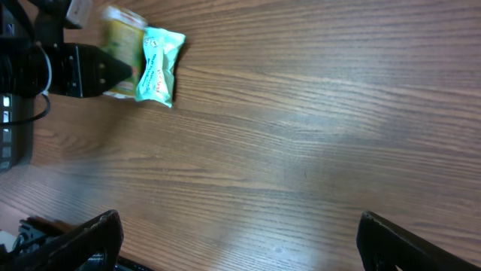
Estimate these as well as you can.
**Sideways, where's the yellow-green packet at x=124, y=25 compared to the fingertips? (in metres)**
0.181 m to the left

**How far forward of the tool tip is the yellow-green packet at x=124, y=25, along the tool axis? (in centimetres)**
34.3 cm

